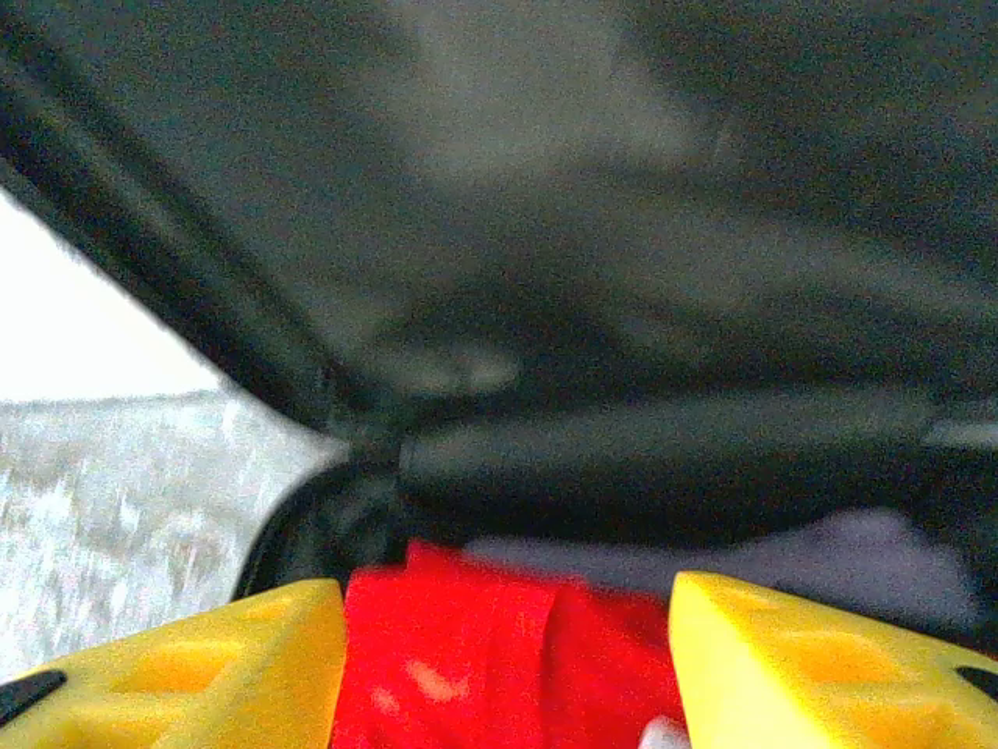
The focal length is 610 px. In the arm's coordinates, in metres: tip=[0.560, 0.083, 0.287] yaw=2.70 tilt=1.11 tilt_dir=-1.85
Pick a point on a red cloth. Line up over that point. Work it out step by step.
Red cloth: at (468, 671)
Going straight down, the gripper lands at: (649, 722)
Gap right in the picture ≈ -0.061 m
Gap up in the picture ≈ 0.017 m
Picture right, in the arm's axes = (cos(yaw), sin(yaw)) = (cos(2.70), sin(2.70)) = (-0.904, 0.427)
Picture up, in the arm's axes = (-sin(yaw), cos(yaw)) = (-0.427, -0.904)
Move = gap right × picture right + gap up × picture up = -0.061 × (-0.904, 0.427) + 0.017 × (-0.427, -0.904) = (0.048, -0.041) m
Goal = tip + move = (0.560, 0.083) + (0.048, -0.041) = (0.608, 0.042) m
Distance to move = √(0.048² + (-0.041)²) = 0.063 m
Lined up before moving (within 0.02 m)? 0.063 ≥ 0.02, so no
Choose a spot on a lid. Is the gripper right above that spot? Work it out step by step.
Lid: at (624, 234)
Going straight down, the gripper lands at: (649, 722)
Gap right in the picture ≈ 0.027 m (measured parallel to the ground, though from here the point appears left of the landing spot)
Gap up in the picture ≈ 0.133 m
Picture right, in the arm's axes = (cos(yaw), sin(yaw)) = (cos(2.70), sin(2.70)) = (-0.904, 0.427)
Picture up, in the arm's axes = (-sin(yaw), cos(yaw)) = (-0.427, -0.904)
Move = gap right × picture right + gap up × picture up = 0.027 × (-0.904, 0.427) + 0.133 × (-0.427, -0.904) = (-0.081, -0.109) m
Goal = tip + move = (0.560, 0.083) + (-0.081, -0.109) = (0.479, -0.026) m
Distance to move = √((-0.081)² + (-0.109)²) = 0.136 m
Lined up (within 0.02 m)? 0.136 ≥ 0.02, so no
